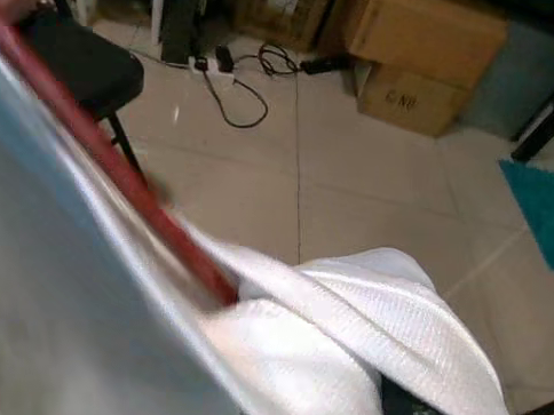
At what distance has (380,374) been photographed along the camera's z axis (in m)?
0.065

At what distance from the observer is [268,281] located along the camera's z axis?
0.076 metres

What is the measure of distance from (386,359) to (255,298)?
1.04 inches

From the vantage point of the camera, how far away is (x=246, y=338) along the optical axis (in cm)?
7.1

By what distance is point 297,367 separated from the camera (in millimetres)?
65

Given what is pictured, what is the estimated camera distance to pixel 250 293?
8.2 cm

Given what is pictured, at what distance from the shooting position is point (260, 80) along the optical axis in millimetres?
1405

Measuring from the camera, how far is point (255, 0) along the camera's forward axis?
4.825ft

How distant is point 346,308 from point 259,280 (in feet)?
0.051

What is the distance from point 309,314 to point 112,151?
0.190 feet

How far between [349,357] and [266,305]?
0.016 metres

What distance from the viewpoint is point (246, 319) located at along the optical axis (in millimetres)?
74

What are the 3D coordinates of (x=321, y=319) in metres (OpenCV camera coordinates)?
(0.007, 0.017, 0.069)

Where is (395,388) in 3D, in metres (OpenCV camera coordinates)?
(0.017, 0.026, 0.063)

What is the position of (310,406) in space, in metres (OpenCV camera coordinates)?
(0.005, 0.027, 0.060)

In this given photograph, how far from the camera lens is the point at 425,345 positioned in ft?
0.222

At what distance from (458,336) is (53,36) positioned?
0.984 meters

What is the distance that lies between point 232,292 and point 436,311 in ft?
0.116
